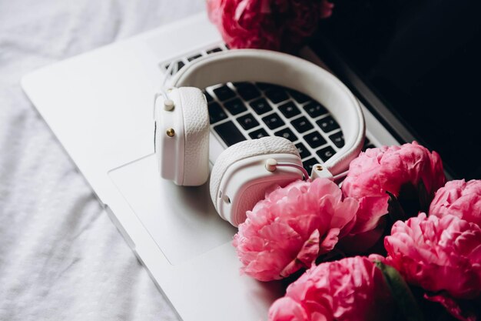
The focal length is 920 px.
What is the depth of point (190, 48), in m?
0.891
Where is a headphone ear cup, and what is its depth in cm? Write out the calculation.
Pixel: (183, 137)
Endpoints: (182, 87), (184, 185)
Apparent size = sqrt((184 - 182)^2 + (185 - 87)^2) = 98 px
Real size: about 7.5 cm
Distance from the camera = focal length * real size / apparent size = 920 * 7.5 / 98 = 70.4 cm
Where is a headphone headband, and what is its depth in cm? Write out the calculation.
Pixel: (286, 78)
Endpoints: (199, 58), (363, 123)
Apparent size = sqrt((363 - 199)^2 + (123 - 58)^2) = 176 px
Real size: about 15.3 cm
Distance from the camera = focal length * real size / apparent size = 920 * 15.3 / 176 = 80.0 cm
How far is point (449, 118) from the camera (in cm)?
76.3
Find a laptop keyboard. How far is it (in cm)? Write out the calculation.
Pixel: (270, 115)
Endpoints: (160, 68), (374, 146)
Apparent size = sqrt((374 - 160)^2 + (146 - 68)^2) = 228 px
Real size: about 20.2 cm
Distance from the camera = focal length * real size / apparent size = 920 * 20.2 / 228 = 81.5 cm
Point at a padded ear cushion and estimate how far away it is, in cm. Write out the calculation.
Pixel: (195, 136)
Endpoints: (193, 87), (197, 185)
Apparent size = sqrt((197 - 193)^2 + (185 - 87)^2) = 98 px
Real size: about 7.5 cm
Distance from the camera = focal length * real size / apparent size = 920 * 7.5 / 98 = 70.4 cm
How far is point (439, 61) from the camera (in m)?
0.759
